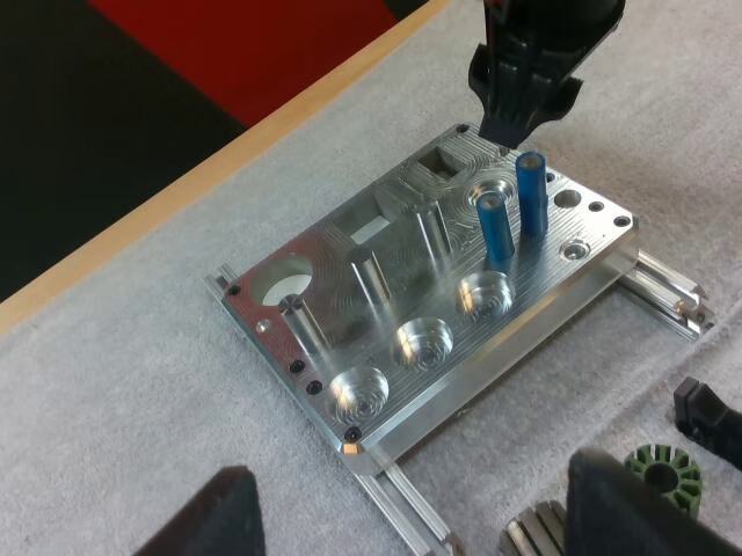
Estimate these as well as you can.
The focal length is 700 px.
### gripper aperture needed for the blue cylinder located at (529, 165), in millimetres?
About 17 mm across.

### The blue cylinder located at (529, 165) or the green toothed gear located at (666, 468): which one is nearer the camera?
The green toothed gear is closer.

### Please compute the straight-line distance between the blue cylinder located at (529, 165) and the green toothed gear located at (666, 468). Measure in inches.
It's about 7.3 in.

